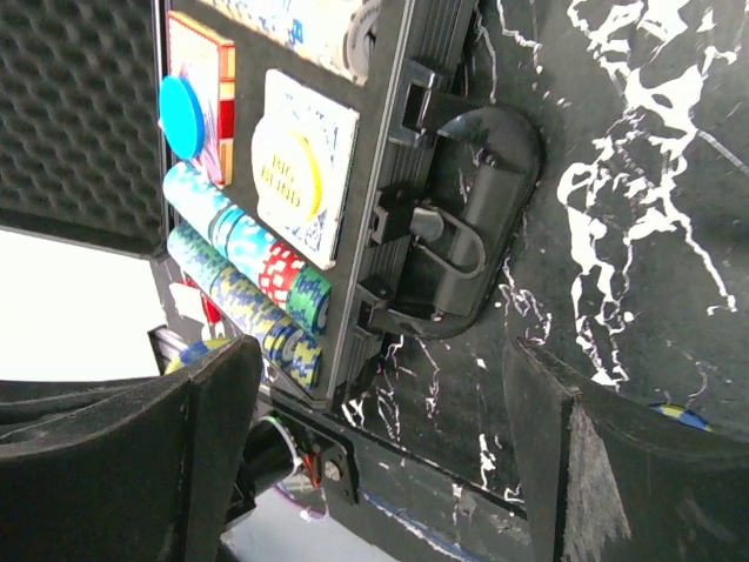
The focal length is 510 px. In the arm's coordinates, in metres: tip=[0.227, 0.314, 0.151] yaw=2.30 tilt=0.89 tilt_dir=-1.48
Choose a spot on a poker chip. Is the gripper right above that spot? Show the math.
Poker chip: at (309, 296)
Where the gripper would land: (587, 245)
Gap right in the image ≈ -0.134 m
Gap up in the image ≈ -0.046 m
Image right, in the arm's axes = (cos(yaw), sin(yaw)) = (cos(2.30), sin(2.30)) = (-0.666, 0.746)
Image up, in the arm's axes = (-sin(yaw), cos(yaw)) = (-0.746, -0.666)
Move = gap right * image right + gap up * image up = -0.134 * (-0.666, 0.746) + (-0.046) * (-0.746, -0.666) = (0.124, -0.069) m
Target = tip + move = (0.227, 0.314) + (0.124, -0.069) = (0.351, 0.245) m
Length of the move = sqrt(0.124^2 + (-0.069)^2) = 0.142 m
Lined up (within 0.02 m)? 0.142 >= 0.02, so no
